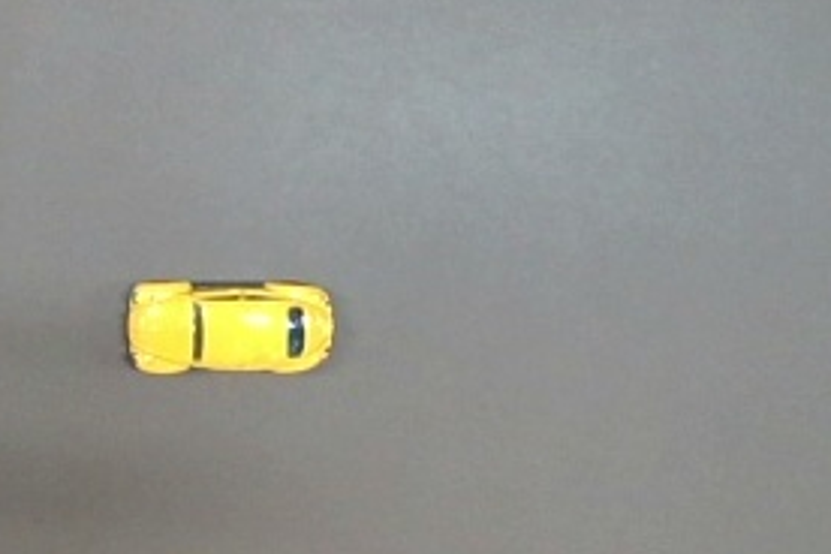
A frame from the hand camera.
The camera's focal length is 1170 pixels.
The estimated width of the yellow beetle car is 4.4cm.
Lengthwise, the yellow beetle car comes in at around 10.7cm.
Along the camera's viewing axis, the yellow beetle car is 60.3cm out.
